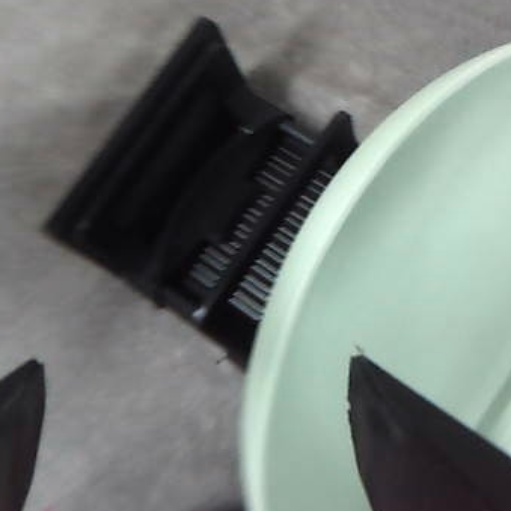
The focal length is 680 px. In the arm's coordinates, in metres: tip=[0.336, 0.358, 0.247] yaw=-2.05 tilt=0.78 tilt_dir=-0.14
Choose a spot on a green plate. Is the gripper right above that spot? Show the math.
Green plate: pixel (480, 250)
Where the gripper would land: (260, 407)
Offset right in the picture ≈ 0.064 m
Offset up in the picture ≈ 0.058 m
Picture right, in the arm's axes = (cos(yaw), sin(yaw)) = (cos(-2.05), sin(-2.05)) = (-0.461, -0.887)
Picture up, in the arm's axes = (-sin(yaw), cos(yaw)) = (0.887, -0.461)
Move = offset right * picture right + offset up * picture up = 0.064 * (-0.461, -0.887) + 0.058 * (0.887, -0.461) = (0.022, -0.084) m
New position = tip + move = (0.336, 0.358) + (0.022, -0.084) = (0.358, 0.274) m
Distance to move = sqrt(0.022^2 + (-0.084)^2) = 0.087 m
Lined up (within 0.02 m)? 0.087 >= 0.02, so no
